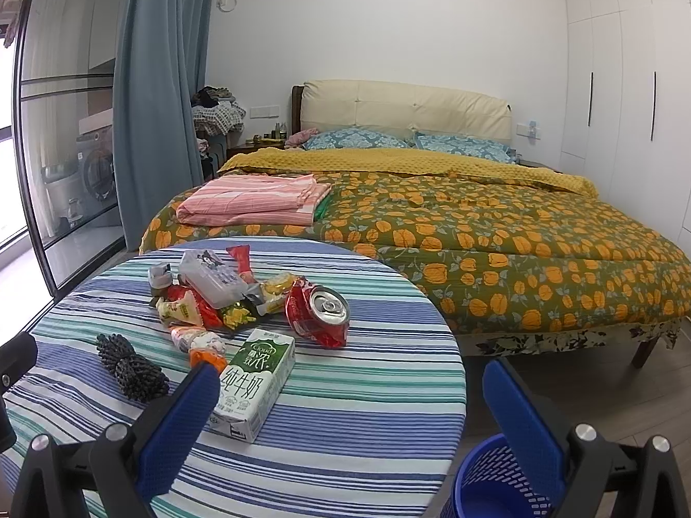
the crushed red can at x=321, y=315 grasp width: 83 millimeters
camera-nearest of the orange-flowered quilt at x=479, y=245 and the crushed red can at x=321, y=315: the crushed red can
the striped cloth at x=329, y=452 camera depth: 249 millimeters
